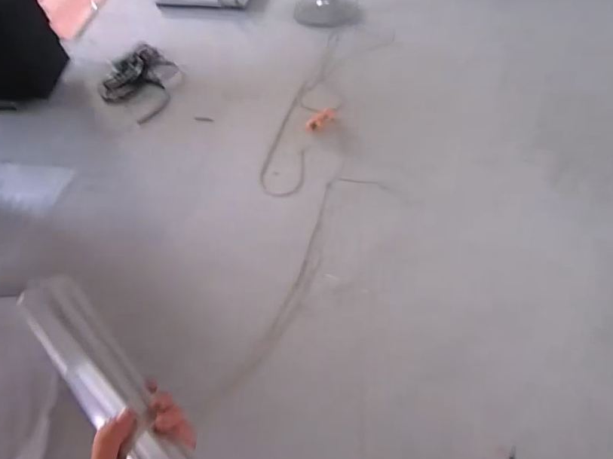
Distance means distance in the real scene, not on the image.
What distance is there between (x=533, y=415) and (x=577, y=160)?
146.7cm

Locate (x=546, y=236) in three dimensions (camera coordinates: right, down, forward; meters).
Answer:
(1.194, 0.038, 2.262)

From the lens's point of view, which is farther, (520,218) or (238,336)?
(520,218)

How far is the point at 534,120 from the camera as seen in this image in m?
2.44

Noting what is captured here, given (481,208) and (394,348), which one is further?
(481,208)

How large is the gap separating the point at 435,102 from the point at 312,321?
1619 mm

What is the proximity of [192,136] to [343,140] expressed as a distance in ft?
2.79

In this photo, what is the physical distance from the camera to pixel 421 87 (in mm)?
2764

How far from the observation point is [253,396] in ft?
5.21

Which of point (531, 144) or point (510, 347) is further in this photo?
point (531, 144)

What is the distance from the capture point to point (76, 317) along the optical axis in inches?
17.47

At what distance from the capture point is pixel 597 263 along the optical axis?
219.0 centimetres

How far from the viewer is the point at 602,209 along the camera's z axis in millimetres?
2277

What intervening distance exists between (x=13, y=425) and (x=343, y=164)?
185.2cm

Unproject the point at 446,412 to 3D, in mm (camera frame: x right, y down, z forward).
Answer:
(499, 655, 1571)

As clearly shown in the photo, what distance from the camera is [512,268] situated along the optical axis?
2105 millimetres

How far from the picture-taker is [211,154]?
2.45 metres

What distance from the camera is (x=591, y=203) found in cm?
227.4

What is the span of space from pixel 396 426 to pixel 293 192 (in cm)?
120.6

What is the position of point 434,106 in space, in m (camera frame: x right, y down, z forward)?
(0.743, -0.711, 2.651)

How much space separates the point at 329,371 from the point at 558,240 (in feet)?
4.57
